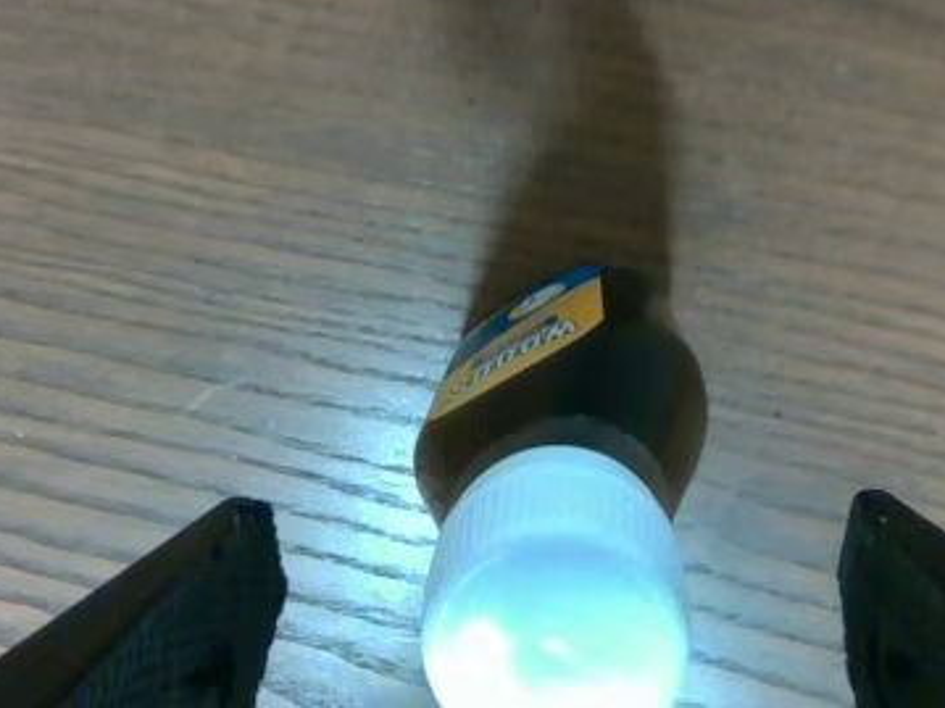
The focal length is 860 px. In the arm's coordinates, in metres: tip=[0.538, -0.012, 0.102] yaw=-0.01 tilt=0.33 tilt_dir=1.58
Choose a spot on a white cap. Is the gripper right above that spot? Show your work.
White cap: pixel (551, 627)
Where the gripper would land: (531, 538)
Error right in the image ≈ 0.003 m
Error up in the image ≈ -0.008 m
Image right, in the arm's axes = (cos(yaw), sin(yaw)) = (cos(-0.01), sin(-0.01)) = (1.000, -0.010)
Image up, in the arm's axes = (-sin(yaw), cos(yaw)) = (0.010, 1.000)
Move = error right × image right + error up × image up = 0.003 × (1.000, -0.010) + (-0.008) × (0.010, 1.000) = (0.003, -0.008) m
New position = tip + move = (0.538, -0.012) + (0.003, -0.008) = (0.541, -0.020) m
Length of the move = √(0.003² + (-0.008)²) = 0.009 m
Lined up (within 0.02 m)? 0.009 < 0.02, so yes
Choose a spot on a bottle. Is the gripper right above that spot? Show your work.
Bottle: pixel (580, 572)
Where the gripper would land: (531, 538)
Error right in the image ≈ 0.006 m
Error up in the image ≈ -0.002 m
Image right, in the arm's axes = (cos(yaw), sin(yaw)) = (cos(-0.01), sin(-0.01)) = (1.000, -0.010)
Image up, in the arm's axes = (-sin(yaw), cos(yaw)) = (0.010, 1.000)
Move = error right × image right + error up × image up = 0.006 × (1.000, -0.010) + (-0.002) × (0.010, 1.000) = (0.006, -0.002) m
New position = tip + move = (0.538, -0.012) + (0.006, -0.002) = (0.544, -0.014) m
Length of the move = √(0.006² + (-0.002)²) = 0.006 m
Lined up (within 0.02 m)? 0.006 < 0.02, so yes
